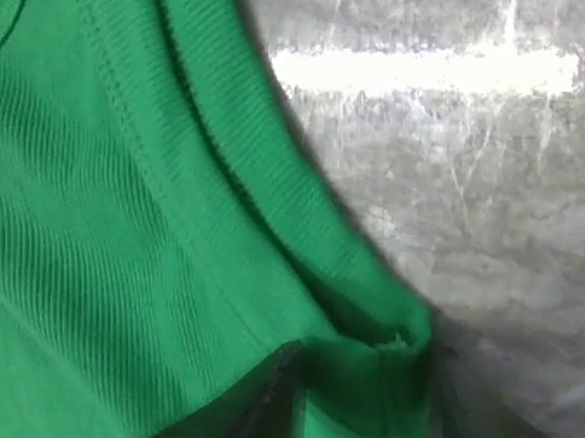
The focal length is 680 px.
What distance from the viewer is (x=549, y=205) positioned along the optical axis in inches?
5.05

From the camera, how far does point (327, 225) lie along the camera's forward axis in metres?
0.153

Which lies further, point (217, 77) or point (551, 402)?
point (217, 77)

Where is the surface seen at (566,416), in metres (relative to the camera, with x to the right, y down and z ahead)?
(0.057, 0.041, 0.133)

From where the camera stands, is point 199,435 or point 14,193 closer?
point 199,435

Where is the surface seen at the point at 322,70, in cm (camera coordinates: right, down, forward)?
(0.7, -3.2, 15.1)

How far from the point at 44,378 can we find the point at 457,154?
150mm

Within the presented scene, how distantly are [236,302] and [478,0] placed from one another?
0.289ft

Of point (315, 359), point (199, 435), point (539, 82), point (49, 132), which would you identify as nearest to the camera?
point (199, 435)

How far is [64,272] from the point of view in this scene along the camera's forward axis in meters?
0.199

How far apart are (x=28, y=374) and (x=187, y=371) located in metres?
0.064

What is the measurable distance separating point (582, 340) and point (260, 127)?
0.084 metres

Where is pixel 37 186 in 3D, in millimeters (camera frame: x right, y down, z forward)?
(-69, -8, 198)

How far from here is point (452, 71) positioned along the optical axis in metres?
0.135

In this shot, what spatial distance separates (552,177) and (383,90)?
4.0cm

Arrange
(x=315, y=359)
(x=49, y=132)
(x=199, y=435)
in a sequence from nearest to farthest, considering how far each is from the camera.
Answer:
1. (x=199, y=435)
2. (x=315, y=359)
3. (x=49, y=132)

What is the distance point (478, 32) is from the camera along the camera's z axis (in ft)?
0.429

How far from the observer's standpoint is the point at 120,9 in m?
0.168

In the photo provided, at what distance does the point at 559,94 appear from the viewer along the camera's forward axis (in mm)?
124

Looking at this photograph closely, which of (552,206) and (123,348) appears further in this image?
(123,348)

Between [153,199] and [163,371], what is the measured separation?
0.158ft

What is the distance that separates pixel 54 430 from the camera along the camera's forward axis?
0.222 m

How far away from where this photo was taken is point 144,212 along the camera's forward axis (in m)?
0.182
